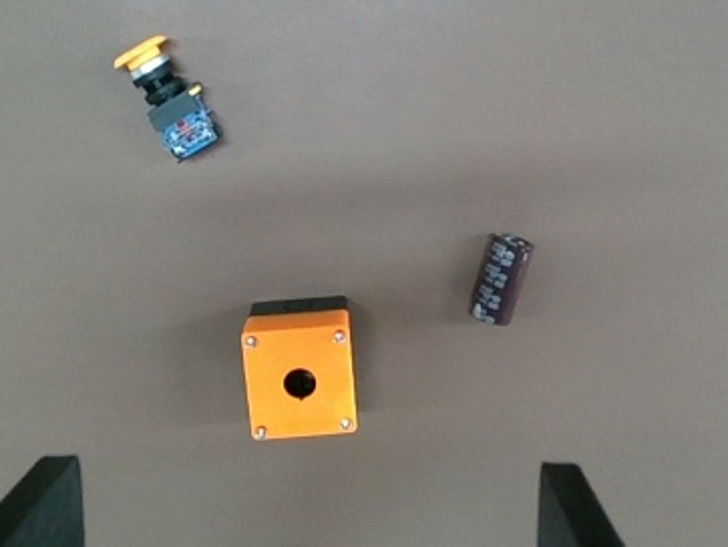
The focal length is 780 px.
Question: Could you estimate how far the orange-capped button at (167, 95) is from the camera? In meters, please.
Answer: Maybe 0.509m.

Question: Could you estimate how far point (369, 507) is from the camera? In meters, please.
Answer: Maybe 0.631m.

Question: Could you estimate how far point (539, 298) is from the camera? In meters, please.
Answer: Maybe 0.585m.

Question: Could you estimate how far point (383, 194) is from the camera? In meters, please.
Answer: Maybe 0.558m.

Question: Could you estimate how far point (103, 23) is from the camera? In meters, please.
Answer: Maybe 0.516m.

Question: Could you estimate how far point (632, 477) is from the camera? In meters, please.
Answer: Maybe 0.632m.

